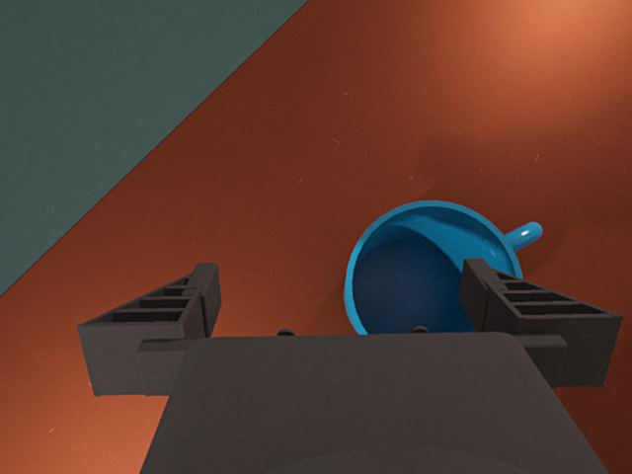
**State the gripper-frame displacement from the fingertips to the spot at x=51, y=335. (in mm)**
left: 206, down: 127, forward: 151

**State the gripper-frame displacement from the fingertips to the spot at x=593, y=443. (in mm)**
right: 184, down: 177, forward: 90

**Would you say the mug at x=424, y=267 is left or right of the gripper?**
right

